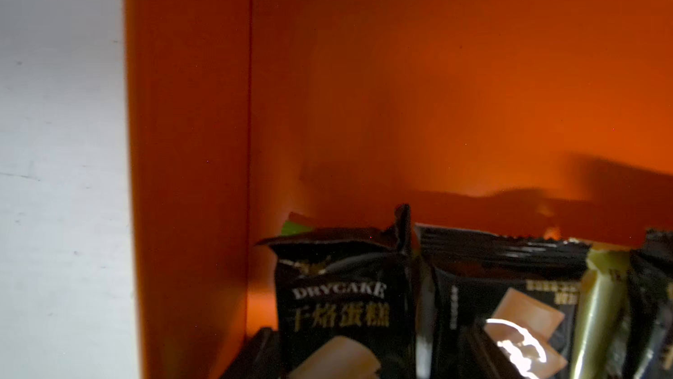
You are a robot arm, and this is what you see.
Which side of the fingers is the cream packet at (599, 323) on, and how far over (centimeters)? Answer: right 6.6 cm
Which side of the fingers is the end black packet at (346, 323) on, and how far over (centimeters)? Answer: left 0.8 cm
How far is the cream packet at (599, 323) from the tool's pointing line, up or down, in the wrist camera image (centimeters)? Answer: up 1.0 cm
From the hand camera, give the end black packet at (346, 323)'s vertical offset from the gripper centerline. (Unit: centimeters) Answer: up 0.7 cm
